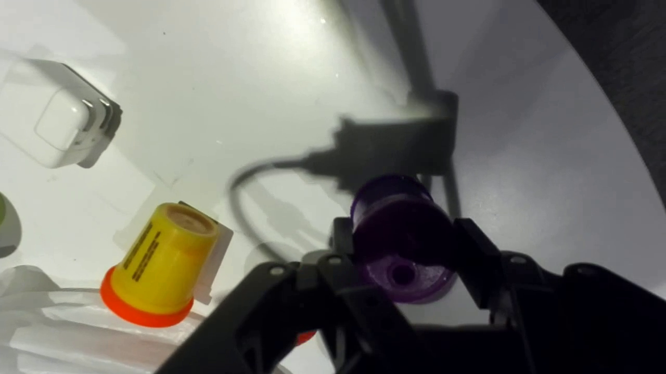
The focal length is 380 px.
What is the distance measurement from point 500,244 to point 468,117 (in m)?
0.079

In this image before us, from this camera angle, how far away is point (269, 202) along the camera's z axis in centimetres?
23.3

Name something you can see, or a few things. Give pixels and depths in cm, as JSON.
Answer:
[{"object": "purple tub", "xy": [403, 282], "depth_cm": 15.5}]

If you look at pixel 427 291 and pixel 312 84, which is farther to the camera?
pixel 312 84

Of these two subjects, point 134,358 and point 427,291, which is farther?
point 134,358

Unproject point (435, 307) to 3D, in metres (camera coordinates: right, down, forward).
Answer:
(0.064, 0.076, 0.243)

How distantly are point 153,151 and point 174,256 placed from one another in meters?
0.068

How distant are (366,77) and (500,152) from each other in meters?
0.085

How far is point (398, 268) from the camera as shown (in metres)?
0.154

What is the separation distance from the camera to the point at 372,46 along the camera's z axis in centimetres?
20.2

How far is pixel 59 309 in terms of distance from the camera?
0.230 meters

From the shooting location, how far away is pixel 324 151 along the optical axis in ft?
0.723

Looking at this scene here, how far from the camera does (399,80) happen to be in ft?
0.673

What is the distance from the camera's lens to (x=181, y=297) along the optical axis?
21.9 cm

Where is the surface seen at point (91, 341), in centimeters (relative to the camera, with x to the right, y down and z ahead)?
(-13.8, 8.7, 21.8)

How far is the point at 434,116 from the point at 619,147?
10.0 centimetres

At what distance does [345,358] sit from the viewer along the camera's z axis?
101mm
